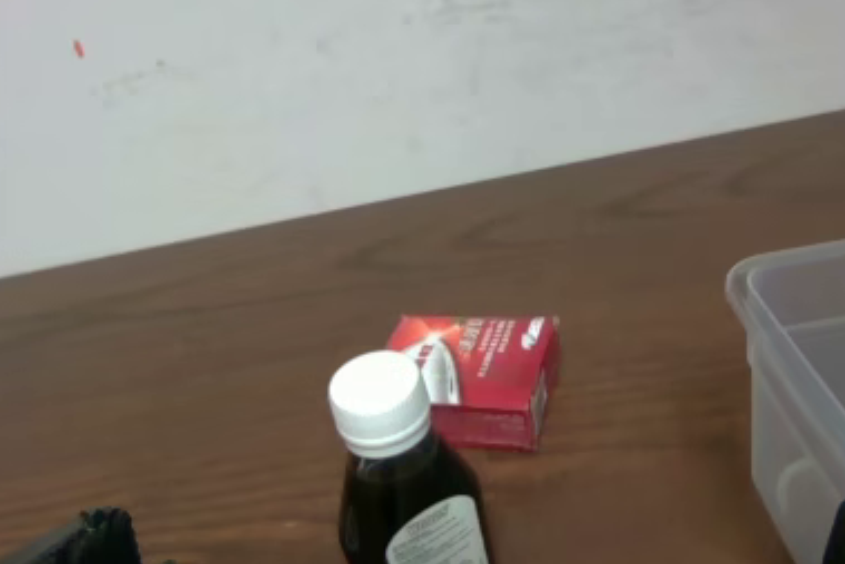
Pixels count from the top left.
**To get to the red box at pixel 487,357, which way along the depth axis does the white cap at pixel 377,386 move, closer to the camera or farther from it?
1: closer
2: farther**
2

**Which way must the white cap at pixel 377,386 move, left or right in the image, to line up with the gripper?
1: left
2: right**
2

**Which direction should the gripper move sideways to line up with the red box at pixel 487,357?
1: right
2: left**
1

